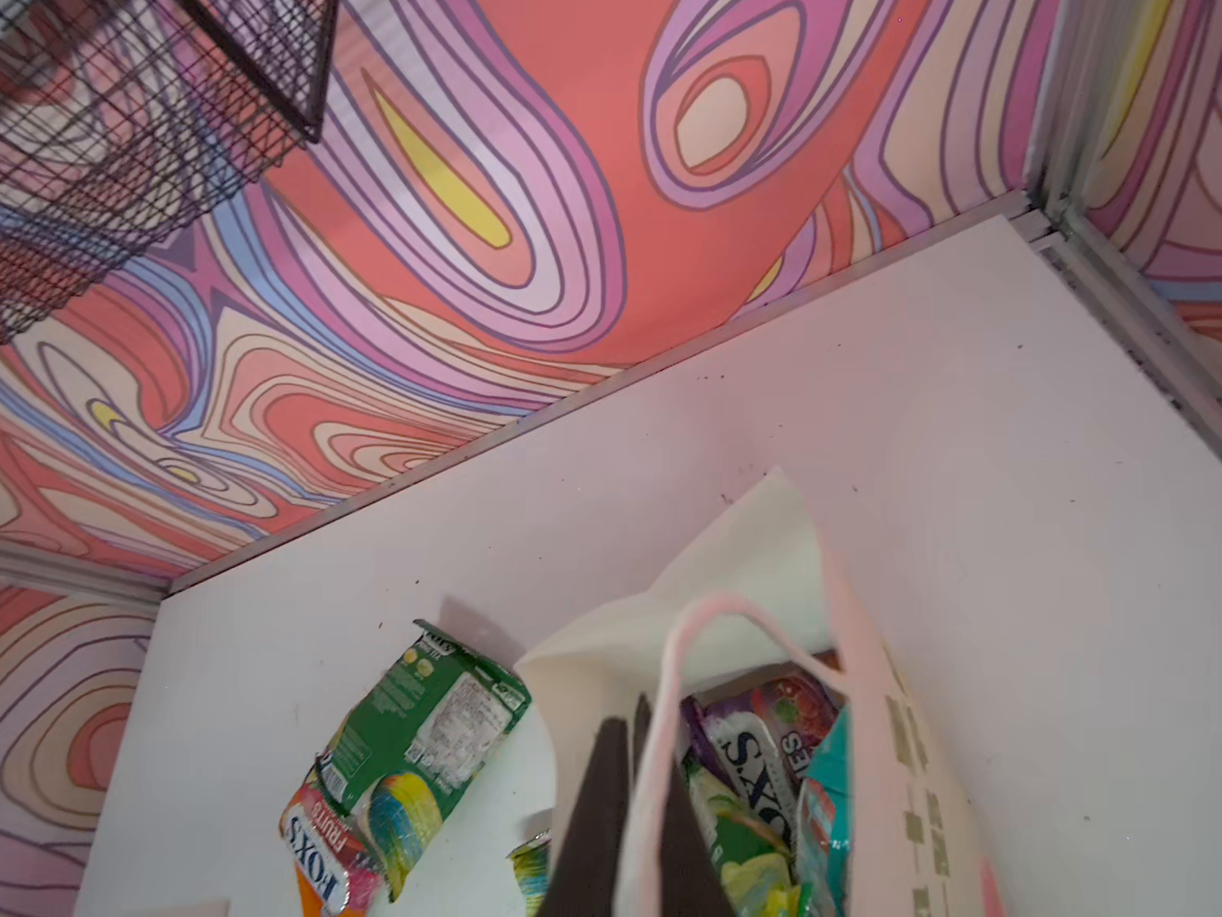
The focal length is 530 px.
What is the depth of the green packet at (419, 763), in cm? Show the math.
Actual size ≈ 12.4 cm
Edge pixels: (347, 714), (463, 794)
Apparent size = √((463 − 347)² + (794 − 714)²) = 141 px
Depth = focal length × actual size / apparent size = 530 × 12.4 / 141 = 46.6 cm
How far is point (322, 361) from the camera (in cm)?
53.3
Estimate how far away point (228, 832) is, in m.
0.537
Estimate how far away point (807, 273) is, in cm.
53.5
